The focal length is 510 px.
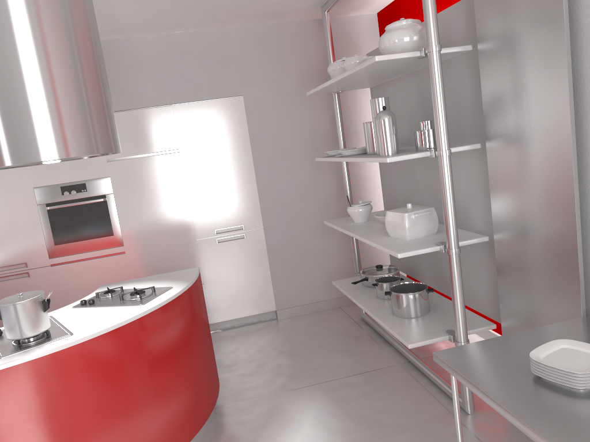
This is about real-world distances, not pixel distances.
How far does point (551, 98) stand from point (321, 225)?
2746 mm

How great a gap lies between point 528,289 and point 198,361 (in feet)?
5.88

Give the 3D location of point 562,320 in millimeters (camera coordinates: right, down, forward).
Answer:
(1199, 445, 2290)

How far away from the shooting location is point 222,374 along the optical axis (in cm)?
370

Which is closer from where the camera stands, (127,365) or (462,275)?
(127,365)

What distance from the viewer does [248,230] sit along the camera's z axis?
179 inches

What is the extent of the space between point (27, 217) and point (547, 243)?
149 inches

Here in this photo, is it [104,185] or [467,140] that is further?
[104,185]

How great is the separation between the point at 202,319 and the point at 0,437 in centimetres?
122

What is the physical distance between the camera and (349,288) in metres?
3.94

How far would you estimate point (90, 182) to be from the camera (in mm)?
4214

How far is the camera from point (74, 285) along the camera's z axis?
14.0ft

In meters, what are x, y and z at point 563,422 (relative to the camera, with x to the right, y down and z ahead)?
(0.77, 0.58, 1.47)

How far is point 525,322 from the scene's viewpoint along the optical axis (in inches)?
101

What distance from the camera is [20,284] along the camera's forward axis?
4.19 metres

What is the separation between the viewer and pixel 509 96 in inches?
93.9

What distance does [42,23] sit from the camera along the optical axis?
210 centimetres

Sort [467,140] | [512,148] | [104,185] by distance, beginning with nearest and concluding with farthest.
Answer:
1. [512,148]
2. [467,140]
3. [104,185]

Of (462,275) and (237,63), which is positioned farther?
(237,63)

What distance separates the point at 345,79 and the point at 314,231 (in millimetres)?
1768

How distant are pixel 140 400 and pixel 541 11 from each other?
8.11 feet

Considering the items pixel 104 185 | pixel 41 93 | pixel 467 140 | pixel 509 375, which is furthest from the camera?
pixel 104 185

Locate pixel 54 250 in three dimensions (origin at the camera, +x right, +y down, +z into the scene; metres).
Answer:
(-1.99, 0.24, 4.22)
